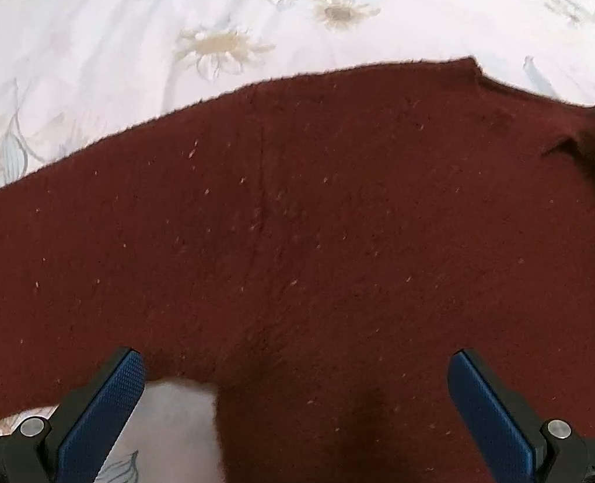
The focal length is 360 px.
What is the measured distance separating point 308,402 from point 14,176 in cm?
25.8

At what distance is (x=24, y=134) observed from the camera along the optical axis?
22.5 centimetres

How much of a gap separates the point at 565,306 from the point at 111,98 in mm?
346

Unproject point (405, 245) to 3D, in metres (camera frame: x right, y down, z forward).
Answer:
(0.056, 0.002, 0.181)

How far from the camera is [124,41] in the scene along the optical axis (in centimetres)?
27.1

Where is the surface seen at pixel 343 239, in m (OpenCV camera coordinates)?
(0.023, -0.001, 0.181)

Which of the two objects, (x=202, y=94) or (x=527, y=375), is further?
(x=202, y=94)

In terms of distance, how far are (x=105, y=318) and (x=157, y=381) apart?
4.0cm

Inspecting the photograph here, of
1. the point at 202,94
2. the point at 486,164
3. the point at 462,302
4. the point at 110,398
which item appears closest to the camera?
the point at 110,398

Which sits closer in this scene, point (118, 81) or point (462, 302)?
point (462, 302)

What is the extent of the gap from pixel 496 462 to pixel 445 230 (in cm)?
13.5

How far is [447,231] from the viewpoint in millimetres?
185

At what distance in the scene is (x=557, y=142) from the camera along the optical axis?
217mm

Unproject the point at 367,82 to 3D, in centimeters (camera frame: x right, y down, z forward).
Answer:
(4.7, -10.8, 22.5)

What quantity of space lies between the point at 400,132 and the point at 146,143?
0.156m

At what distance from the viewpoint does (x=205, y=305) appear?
16.4 cm

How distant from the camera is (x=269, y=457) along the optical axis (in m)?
0.139

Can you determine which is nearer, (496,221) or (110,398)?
(110,398)

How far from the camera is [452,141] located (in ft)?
0.687

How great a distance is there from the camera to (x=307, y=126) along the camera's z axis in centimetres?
20.7

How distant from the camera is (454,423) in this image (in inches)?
5.71

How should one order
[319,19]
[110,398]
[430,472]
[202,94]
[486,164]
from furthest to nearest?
[319,19] → [202,94] → [486,164] → [430,472] → [110,398]

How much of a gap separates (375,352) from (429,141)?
0.434 ft
